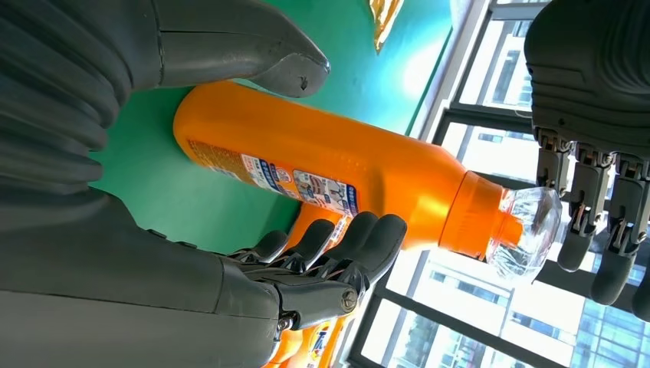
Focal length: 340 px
**please estimate depth for pixel x=224, y=245
Answer in centimetres. Write numbers in words.**
thirty-eight centimetres

**camera to pixel x=176, y=158 distance pls
Answer in centimetres. Write numbers in words.**
thirty centimetres

**How far is pixel x=141, y=99 located from pixel x=224, y=245, in centimetres? Write numbers in words.**
eighteen centimetres

**the depth at pixel x=301, y=218, in centimetres? Write numbers in words.**
forty-six centimetres

